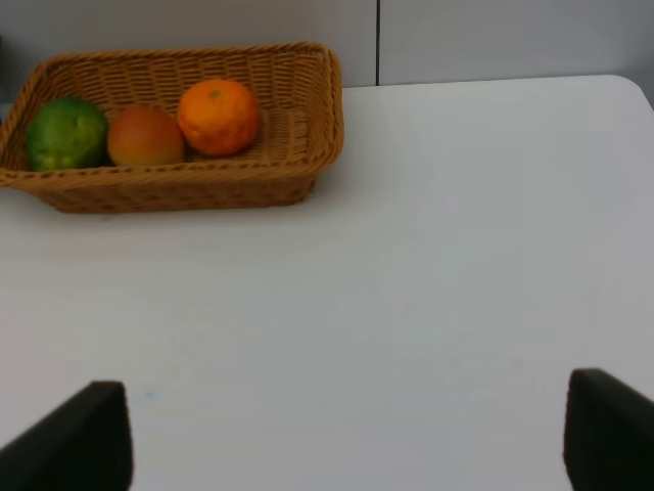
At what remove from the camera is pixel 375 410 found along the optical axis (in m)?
0.415

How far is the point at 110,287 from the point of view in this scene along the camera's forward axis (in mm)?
504

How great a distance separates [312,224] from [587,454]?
436 millimetres

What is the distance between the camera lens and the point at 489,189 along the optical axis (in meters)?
0.554

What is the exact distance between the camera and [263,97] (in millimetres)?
643

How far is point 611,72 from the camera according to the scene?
0.661m

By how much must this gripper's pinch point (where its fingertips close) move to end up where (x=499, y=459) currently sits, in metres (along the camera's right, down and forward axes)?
(0.104, 0.100, 0.267)

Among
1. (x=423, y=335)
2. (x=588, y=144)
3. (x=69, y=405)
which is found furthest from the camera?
(x=588, y=144)

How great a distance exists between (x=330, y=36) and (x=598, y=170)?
0.288 metres

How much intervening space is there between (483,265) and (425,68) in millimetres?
262

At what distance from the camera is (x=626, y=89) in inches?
25.26

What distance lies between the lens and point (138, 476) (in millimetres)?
396

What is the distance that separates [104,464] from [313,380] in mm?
332

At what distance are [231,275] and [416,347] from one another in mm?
162

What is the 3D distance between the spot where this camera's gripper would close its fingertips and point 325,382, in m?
0.319

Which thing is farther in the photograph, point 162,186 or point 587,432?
point 162,186

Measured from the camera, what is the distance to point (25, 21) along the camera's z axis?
2.004 feet

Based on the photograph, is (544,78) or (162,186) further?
(544,78)

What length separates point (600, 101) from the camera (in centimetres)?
63.1

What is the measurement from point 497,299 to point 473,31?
298 millimetres

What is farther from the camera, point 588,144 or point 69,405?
point 588,144

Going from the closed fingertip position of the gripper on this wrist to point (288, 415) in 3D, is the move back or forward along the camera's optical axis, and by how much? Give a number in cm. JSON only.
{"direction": "forward", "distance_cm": 29.7}

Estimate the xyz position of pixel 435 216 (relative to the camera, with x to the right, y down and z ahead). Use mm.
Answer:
(96, -29, 535)

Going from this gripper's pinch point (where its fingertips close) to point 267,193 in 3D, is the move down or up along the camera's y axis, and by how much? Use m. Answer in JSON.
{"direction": "up", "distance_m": 0.079}

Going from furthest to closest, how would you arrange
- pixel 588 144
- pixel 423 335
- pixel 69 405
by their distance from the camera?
pixel 588 144
pixel 423 335
pixel 69 405

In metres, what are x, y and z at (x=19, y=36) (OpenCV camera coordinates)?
(-0.306, -0.214, 0.624)

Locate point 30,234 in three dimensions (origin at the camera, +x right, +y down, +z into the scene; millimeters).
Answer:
(-262, -13, 553)
